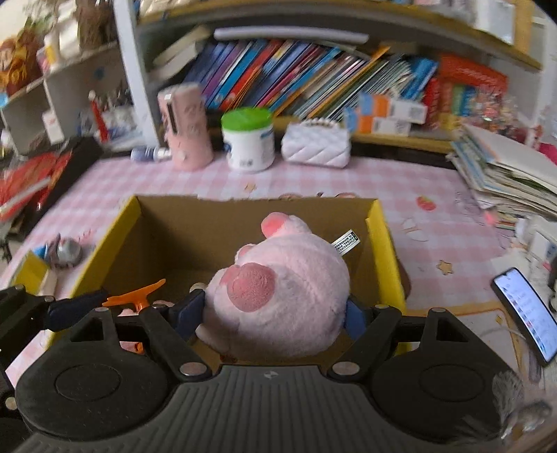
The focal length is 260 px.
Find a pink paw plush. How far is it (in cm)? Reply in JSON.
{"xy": [279, 296], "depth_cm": 10.6}
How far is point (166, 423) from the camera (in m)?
0.04
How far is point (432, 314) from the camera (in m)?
0.08
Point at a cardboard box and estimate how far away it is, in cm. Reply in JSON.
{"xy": [244, 216], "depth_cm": 23.0}
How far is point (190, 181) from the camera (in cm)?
46.3
